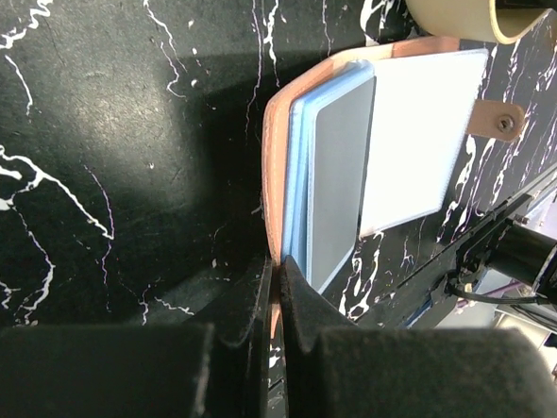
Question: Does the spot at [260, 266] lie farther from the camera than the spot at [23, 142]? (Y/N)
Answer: Y

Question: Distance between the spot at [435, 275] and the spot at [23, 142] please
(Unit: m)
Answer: Around 0.372 m

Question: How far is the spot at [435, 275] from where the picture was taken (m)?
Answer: Around 0.376 m

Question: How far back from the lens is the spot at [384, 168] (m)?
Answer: Around 0.178 m

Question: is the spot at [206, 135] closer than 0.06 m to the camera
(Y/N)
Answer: N

